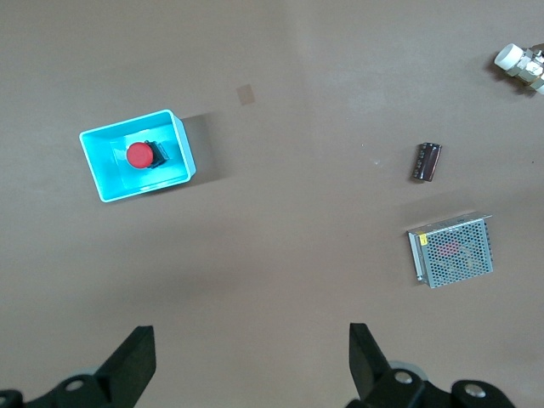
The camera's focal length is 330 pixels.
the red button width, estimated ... 4cm
